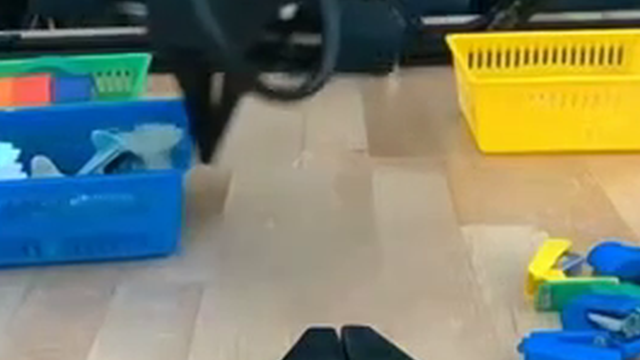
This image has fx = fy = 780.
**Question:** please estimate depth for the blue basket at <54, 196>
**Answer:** roughly 39.3 centimetres

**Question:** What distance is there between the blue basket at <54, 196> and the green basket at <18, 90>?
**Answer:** roughly 17.2 centimetres

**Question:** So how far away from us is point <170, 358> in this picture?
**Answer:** roughly 34.4 centimetres

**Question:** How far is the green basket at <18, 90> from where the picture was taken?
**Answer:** roughly 53.2 centimetres

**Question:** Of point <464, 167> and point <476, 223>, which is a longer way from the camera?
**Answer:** point <464, 167>

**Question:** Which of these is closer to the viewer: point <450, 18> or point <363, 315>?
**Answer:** point <363, 315>

